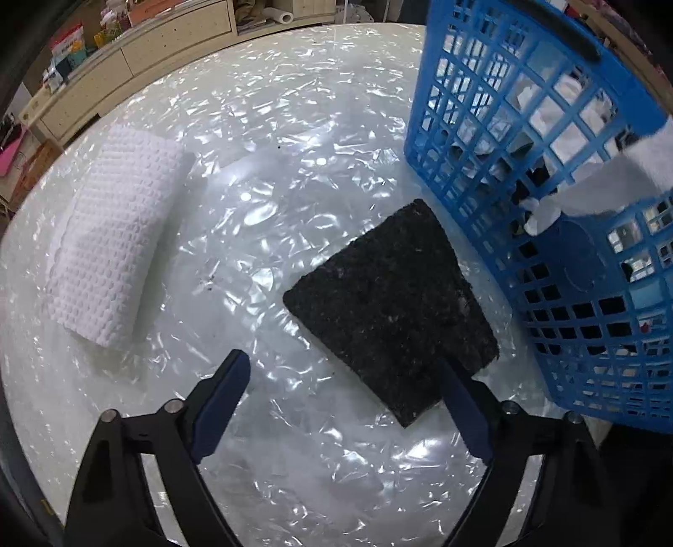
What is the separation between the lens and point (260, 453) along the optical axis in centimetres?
10.3

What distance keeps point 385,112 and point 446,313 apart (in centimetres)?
15.3

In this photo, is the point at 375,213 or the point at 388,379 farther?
the point at 375,213

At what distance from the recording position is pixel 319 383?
115 mm

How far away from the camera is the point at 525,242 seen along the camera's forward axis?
9.5 cm

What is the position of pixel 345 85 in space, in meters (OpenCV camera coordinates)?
(0.005, -0.166, 0.172)

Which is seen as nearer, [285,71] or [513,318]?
[513,318]

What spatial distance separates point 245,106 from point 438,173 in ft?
0.51

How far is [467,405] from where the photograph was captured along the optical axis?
0.07 m

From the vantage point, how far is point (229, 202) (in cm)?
13.6

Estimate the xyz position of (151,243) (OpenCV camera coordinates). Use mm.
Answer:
(-98, -19, 106)

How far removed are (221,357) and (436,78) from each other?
17.0 cm

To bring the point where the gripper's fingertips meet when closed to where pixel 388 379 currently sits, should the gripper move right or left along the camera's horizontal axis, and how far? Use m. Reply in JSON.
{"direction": "right", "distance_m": 0.022}

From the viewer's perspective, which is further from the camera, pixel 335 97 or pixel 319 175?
pixel 335 97

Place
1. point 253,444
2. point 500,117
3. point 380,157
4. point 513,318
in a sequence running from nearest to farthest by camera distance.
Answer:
point 500,117, point 253,444, point 513,318, point 380,157

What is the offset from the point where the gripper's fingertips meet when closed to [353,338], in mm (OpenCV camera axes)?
(6, -10, -20)

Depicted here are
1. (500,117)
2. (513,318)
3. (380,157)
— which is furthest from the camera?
(380,157)

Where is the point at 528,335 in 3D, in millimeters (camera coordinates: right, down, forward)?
(116, 33, 125)

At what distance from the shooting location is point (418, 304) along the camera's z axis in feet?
0.38

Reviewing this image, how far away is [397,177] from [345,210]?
4.2cm

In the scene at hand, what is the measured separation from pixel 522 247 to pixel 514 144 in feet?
0.17

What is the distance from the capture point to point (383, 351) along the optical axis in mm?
110

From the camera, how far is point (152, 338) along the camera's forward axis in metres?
0.11

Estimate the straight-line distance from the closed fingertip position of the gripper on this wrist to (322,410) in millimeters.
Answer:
34

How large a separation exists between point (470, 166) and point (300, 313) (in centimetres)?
10.9

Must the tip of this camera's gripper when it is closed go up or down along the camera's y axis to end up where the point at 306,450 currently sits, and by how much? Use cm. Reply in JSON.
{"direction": "down", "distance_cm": 4.8}

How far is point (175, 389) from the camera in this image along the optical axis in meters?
0.11
